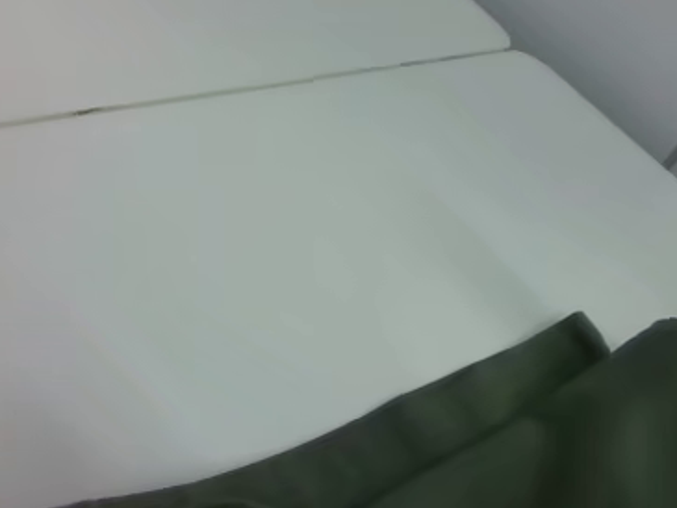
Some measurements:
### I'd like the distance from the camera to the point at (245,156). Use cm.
57.1 cm

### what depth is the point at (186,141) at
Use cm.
55.6 cm

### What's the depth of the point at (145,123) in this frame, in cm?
55.0 cm

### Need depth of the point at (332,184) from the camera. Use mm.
593 mm

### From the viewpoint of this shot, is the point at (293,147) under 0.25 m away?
nope

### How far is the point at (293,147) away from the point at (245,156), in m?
0.039 m

